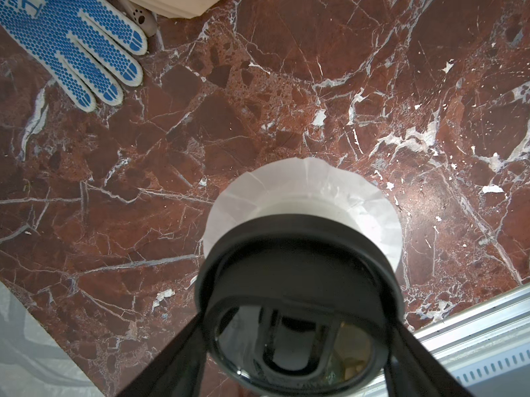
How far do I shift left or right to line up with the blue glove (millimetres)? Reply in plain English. Measured left/right from the fingertips, the blue glove sits 261 mm left.
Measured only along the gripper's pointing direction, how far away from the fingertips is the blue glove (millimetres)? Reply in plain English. Projected onto the approach axis, the distance from the fingertips to the blue glove comes to 253 mm.
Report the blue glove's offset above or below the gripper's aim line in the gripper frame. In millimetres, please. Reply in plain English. In the gripper frame, the vertical correction needed to align with the blue glove is 133 mm up.
